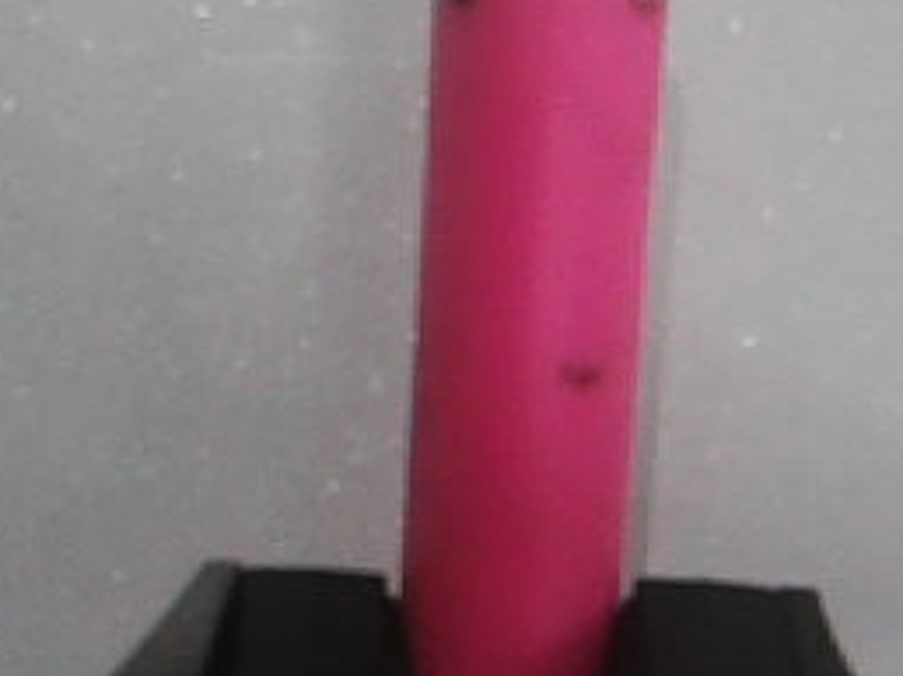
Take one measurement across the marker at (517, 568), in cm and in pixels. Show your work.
True size ~ 1.4 cm
Opposite edges: (403, 562), (623, 574)
Size in pixels = sqrt((623 - 403)**2 + (574 - 562)**2) = 220 px
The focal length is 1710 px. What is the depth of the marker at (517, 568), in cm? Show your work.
Depth = focal length * true size / size in pixels = 1710 * 1.4 / 220 = 10.9 cm
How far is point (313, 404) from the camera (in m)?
0.129
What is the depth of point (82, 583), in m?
0.129
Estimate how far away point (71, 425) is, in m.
0.128
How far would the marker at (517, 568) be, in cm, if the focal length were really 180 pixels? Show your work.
Depth = focal length * true size / size in pixels = 180 * 1.4 / 220 = 1.1 cm
